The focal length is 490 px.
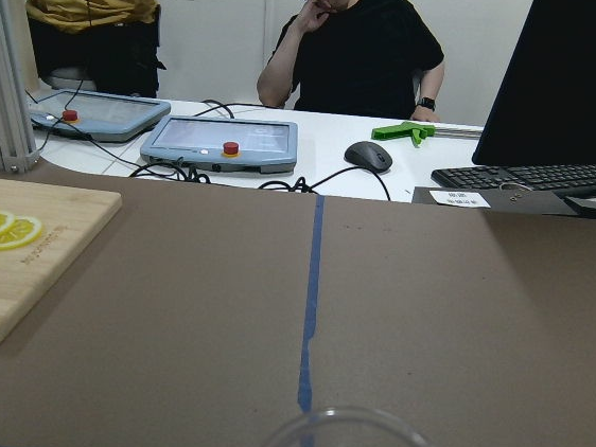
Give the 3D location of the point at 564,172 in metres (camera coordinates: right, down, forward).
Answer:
(0.532, -0.103, 0.980)

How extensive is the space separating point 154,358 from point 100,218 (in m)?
0.206

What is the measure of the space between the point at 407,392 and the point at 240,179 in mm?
593

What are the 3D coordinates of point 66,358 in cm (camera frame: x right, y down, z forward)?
(-17.5, 10.2, 37.0)

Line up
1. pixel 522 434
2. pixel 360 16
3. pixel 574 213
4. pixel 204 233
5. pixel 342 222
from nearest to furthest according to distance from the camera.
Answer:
pixel 522 434
pixel 204 233
pixel 342 222
pixel 574 213
pixel 360 16

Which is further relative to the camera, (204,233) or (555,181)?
(555,181)

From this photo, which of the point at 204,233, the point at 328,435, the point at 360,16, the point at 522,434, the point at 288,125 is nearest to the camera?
the point at 328,435

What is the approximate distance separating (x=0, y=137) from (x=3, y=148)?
0.58 inches

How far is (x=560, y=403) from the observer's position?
0.367 m

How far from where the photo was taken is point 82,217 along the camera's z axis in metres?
0.514

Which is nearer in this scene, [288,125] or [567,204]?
[567,204]

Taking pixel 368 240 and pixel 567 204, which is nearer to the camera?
pixel 368 240

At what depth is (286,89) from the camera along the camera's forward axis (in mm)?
1638

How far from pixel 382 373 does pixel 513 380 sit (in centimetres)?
10.4

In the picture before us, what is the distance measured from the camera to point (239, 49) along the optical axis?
2.389 m

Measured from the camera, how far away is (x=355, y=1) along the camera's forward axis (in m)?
1.608

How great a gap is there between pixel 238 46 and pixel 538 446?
2.329 metres

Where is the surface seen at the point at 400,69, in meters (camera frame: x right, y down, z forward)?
(0.341, -0.515, 1.643)

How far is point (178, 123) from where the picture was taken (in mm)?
1049

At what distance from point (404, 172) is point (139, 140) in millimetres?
553

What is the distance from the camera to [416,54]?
1692 mm

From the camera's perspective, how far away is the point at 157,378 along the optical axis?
0.360m

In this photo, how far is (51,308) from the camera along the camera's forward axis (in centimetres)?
41.6
